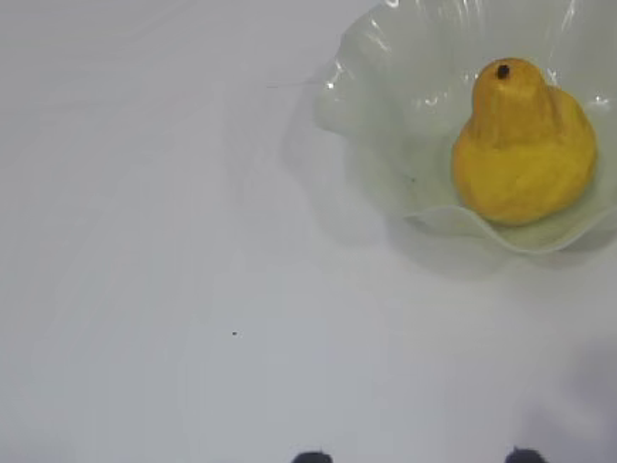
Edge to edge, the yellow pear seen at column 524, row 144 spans 68 millimeters.
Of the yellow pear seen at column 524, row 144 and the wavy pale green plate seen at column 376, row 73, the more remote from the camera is the wavy pale green plate.
